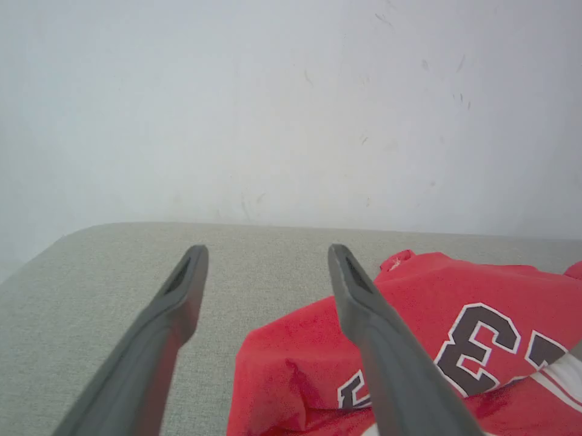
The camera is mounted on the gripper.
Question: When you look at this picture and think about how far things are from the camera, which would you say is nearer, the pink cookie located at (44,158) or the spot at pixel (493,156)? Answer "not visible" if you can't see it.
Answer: not visible

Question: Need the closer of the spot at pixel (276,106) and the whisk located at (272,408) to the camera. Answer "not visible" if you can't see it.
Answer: not visible

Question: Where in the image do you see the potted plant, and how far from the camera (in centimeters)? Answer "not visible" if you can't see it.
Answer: not visible

